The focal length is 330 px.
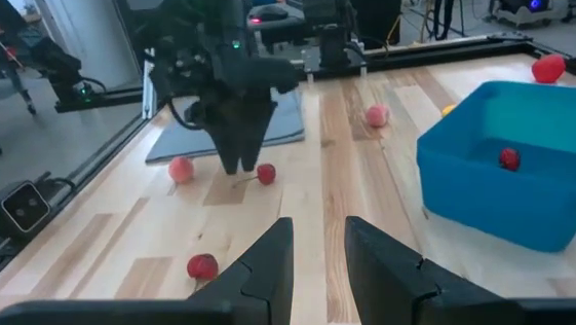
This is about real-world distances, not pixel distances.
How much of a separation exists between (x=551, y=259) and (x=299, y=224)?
7.89 inches

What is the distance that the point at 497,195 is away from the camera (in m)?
0.248

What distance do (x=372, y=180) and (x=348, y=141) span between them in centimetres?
9.7

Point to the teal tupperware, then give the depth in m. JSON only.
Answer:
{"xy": [513, 180], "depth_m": 0.232}

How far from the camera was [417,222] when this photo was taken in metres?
0.297

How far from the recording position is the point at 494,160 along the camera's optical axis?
0.358m

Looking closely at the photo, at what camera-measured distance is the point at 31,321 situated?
34 mm

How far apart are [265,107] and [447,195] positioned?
193 mm

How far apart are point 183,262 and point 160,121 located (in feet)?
1.258

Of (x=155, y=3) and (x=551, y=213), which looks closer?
(x=551, y=213)

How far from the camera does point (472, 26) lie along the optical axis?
160.03 inches

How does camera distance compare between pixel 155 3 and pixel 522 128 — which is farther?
pixel 522 128

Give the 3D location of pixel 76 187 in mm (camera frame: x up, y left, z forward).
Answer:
(-34, 285, 442)

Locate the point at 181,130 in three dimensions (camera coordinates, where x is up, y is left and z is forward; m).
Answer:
(0.053, 0.177, 0.550)

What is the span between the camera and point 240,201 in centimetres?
36.2

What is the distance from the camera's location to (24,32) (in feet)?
2.089

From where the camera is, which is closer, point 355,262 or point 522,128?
point 355,262

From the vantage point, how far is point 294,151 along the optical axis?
17.39 inches
